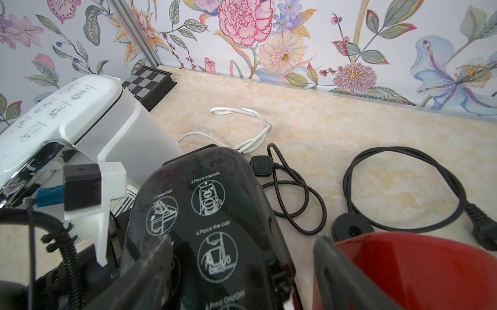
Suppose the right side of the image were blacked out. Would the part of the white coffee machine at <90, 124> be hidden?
No.
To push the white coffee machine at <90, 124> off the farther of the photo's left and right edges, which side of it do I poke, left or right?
Left.
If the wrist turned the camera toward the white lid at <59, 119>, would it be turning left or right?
Left.
